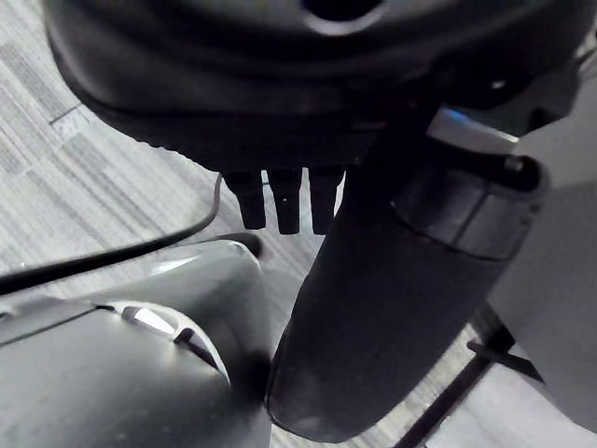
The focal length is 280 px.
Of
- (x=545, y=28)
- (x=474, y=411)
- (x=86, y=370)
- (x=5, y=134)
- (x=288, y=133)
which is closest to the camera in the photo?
(x=545, y=28)

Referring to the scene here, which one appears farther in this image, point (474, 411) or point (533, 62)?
point (474, 411)

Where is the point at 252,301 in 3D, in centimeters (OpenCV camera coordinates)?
(-3.3, 3.6, 15.6)

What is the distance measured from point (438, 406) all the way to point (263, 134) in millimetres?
853

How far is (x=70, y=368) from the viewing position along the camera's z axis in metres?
0.082

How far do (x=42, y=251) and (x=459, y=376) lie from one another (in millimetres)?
985

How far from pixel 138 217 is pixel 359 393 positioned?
0.624m

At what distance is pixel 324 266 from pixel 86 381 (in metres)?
0.076

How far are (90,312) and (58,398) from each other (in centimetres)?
5.1

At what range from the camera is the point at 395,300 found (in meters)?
0.053

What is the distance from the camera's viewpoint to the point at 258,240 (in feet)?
2.042

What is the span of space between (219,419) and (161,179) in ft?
1.958

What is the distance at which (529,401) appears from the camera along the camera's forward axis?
0.610 meters

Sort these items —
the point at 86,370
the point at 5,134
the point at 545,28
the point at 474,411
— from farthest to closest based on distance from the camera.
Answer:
the point at 474,411
the point at 5,134
the point at 86,370
the point at 545,28

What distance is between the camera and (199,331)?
9.7 centimetres

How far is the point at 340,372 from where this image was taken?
68 mm

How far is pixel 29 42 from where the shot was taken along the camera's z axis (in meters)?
0.524

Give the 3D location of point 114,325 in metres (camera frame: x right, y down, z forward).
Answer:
(-0.074, 0.034, 0.105)

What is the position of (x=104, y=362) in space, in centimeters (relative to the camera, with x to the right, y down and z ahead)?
(-6.3, 3.9, 8.6)

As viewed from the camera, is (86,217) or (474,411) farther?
(474,411)

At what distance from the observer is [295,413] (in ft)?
0.268

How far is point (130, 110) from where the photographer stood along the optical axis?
5.3 cm

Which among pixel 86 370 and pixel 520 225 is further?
pixel 86 370
